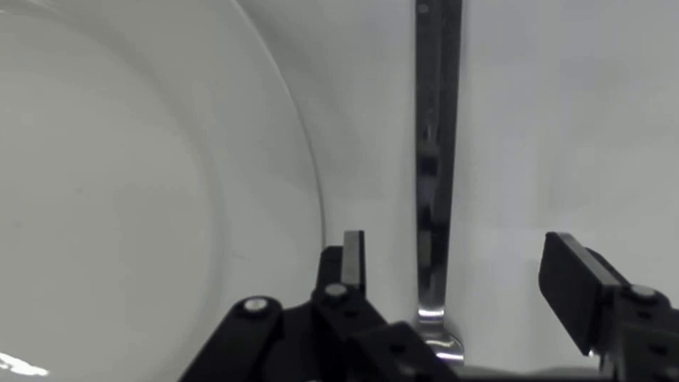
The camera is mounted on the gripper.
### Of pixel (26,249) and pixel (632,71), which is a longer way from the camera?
Pixel (26,249).

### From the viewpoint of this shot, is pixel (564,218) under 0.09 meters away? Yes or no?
No.

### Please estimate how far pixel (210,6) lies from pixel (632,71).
0.139 meters.

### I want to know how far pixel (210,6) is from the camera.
0.159 meters.

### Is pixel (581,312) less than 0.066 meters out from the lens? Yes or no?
No.

